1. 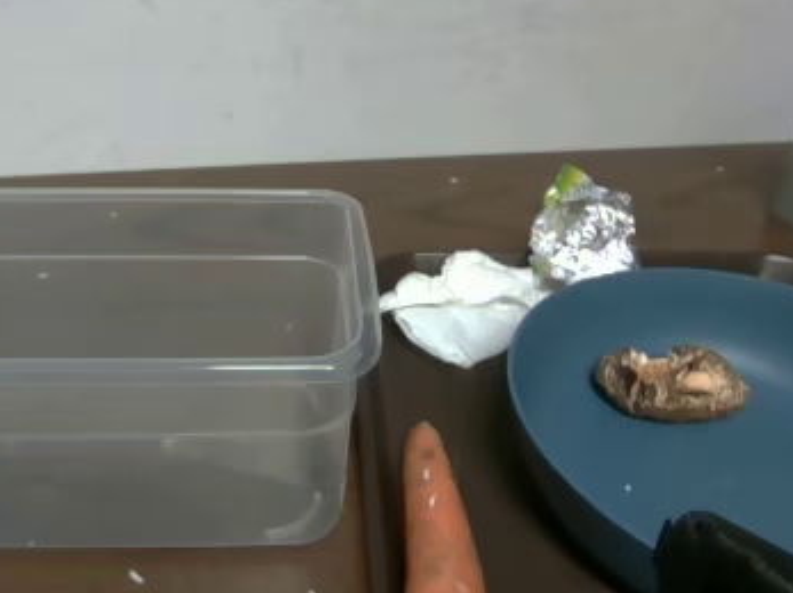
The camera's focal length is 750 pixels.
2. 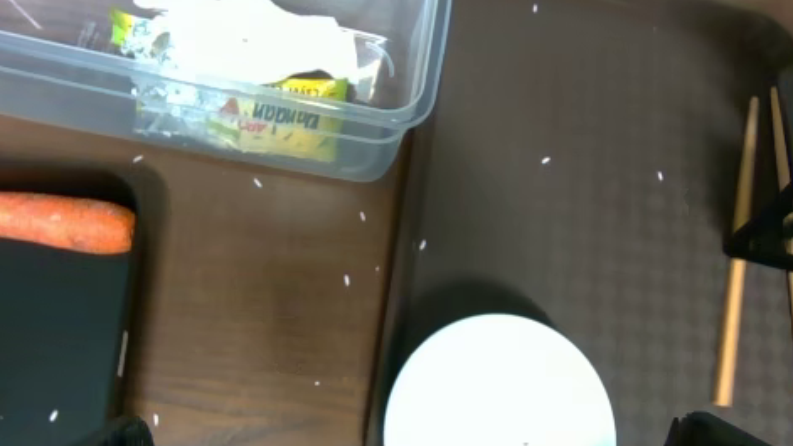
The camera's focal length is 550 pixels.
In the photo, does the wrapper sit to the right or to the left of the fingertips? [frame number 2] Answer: Left
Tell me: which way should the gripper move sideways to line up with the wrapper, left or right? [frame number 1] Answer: Right
